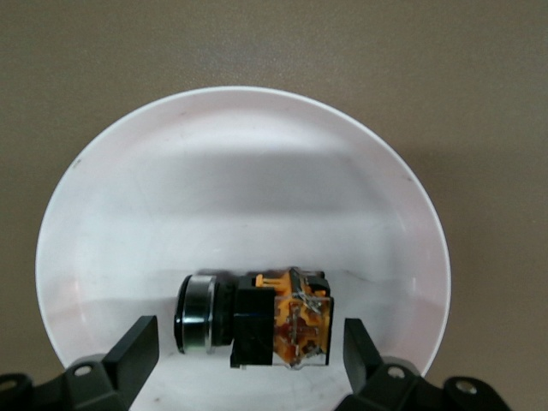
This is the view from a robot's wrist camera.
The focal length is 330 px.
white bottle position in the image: Not in the image.
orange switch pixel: column 257, row 320
